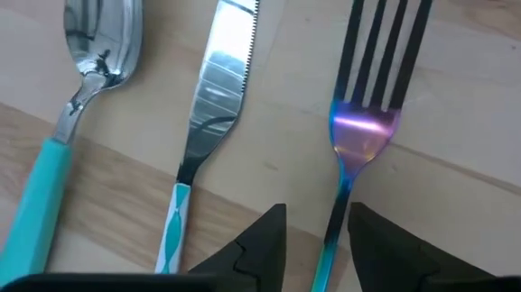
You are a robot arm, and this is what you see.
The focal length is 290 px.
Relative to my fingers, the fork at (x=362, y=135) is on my right.
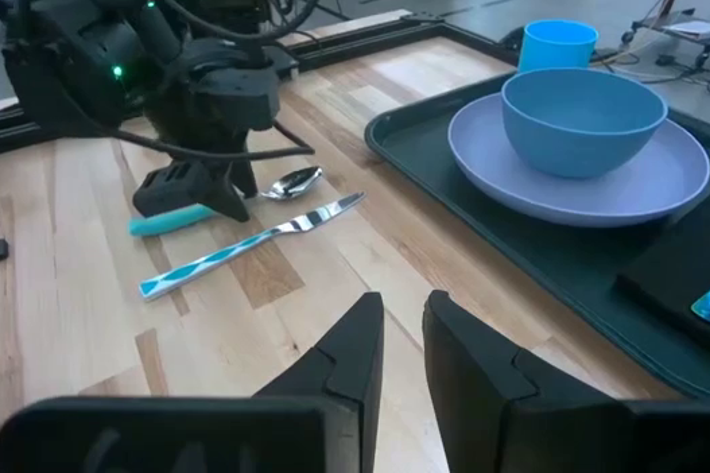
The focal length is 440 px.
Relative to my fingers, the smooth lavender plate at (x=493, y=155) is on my right.
